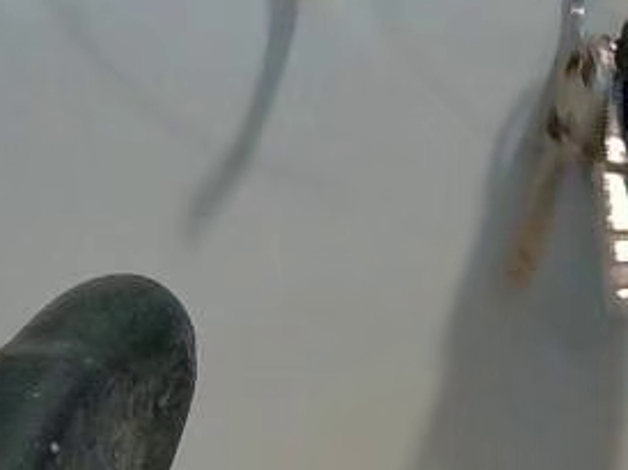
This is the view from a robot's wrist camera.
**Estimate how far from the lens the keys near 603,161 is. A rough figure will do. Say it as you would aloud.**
One hundred seventy-seven millimetres

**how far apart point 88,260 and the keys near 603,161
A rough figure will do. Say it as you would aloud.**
Ninety-nine millimetres

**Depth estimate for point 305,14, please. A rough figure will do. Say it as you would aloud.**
One hundred seventy-five millimetres

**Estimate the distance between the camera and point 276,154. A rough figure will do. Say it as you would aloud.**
One hundred eighty millimetres

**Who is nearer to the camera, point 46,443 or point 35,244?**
Point 46,443

